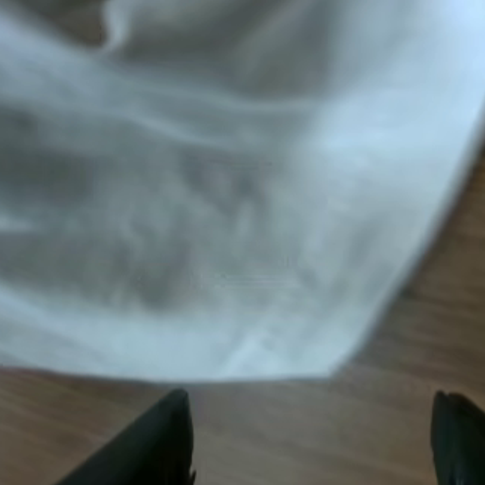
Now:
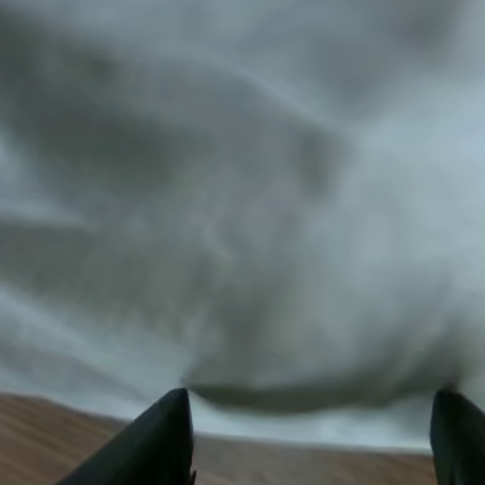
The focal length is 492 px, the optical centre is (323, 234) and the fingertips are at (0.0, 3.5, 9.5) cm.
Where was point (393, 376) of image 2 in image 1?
[273, 322]
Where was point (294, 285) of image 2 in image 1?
[189, 258]
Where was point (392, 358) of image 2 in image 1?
[268, 309]
